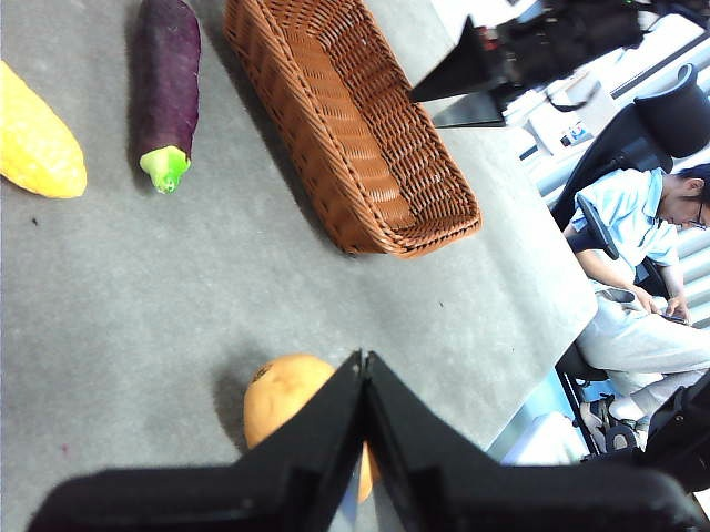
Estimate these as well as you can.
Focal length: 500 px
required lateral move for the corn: Left.
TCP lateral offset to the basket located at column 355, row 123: Left by 0.8 cm.
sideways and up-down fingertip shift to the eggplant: Left by 12.1 cm, up by 6.8 cm.
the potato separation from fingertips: 12.9 cm.
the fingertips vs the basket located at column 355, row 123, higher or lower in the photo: Lower.
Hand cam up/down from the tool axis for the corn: Up.
